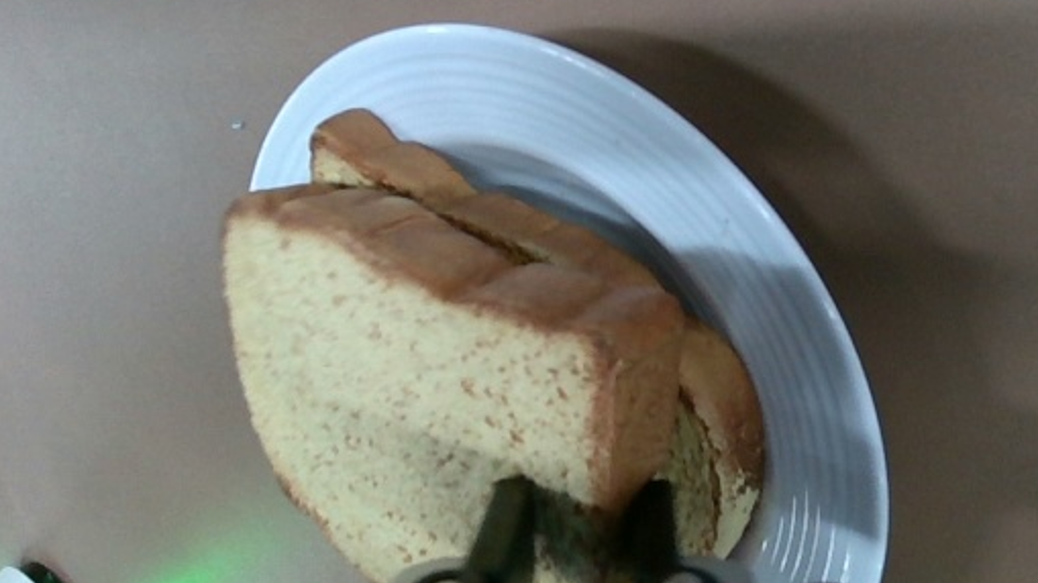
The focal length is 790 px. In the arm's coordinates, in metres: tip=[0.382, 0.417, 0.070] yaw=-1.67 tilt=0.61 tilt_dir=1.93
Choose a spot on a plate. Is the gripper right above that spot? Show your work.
Plate: at (539, 123)
Going straight down, the gripper lands at: (584, 520)
Offset right in the picture ~ -0.038 m
Offset up in the picture ~ 0.072 m
Picture right, in the arm's axes = (cos(yaw), sin(yaw)) = (cos(-1.67), sin(-1.67)) = (-0.099, -0.995)
Picture up, in the arm's axes = (-sin(yaw), cos(yaw)) = (0.995, -0.099)
Move = offset right * picture right + offset up * picture up = -0.038 * (-0.099, -0.995) + 0.072 * (0.995, -0.099) = (0.075, 0.031) m
Target = tip + move = (0.382, 0.417) + (0.075, 0.031) = (0.457, 0.448) m
Distance to move = sqrt(0.075**2 + 0.031**2) = 0.081 m
Lined up (within 0.02 m)? 0.081 >= 0.02, so no
